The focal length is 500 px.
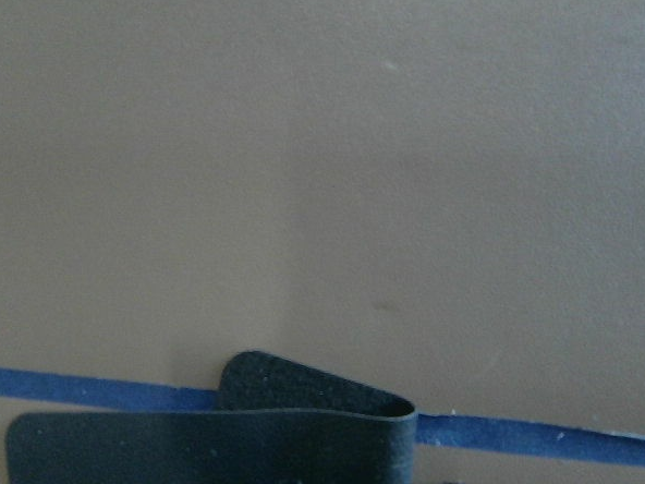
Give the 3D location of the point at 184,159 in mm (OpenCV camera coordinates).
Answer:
(-45, -27, 163)

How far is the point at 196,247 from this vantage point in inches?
6.43

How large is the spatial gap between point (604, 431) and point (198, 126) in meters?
0.152

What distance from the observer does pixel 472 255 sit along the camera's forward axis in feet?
0.488

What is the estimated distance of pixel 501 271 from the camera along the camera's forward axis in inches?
5.81

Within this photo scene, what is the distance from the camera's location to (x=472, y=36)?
14.7 cm

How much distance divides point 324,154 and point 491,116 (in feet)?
0.167

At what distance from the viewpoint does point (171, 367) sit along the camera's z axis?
0.166 meters

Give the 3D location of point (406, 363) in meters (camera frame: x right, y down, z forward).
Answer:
(0.026, 0.037, 0.153)

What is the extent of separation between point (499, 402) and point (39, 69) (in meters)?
0.184

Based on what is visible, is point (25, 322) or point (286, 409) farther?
point (25, 322)

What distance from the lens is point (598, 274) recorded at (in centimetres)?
14.3

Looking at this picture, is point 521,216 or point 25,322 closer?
point 521,216

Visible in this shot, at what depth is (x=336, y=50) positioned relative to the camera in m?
0.154

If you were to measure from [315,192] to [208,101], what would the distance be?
45 mm

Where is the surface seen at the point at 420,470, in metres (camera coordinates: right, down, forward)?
(0.029, 0.069, 0.153)

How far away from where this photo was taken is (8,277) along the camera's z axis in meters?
0.175

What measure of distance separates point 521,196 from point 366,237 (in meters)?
0.047

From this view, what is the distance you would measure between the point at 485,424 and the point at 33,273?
156mm

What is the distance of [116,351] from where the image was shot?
16.9 cm
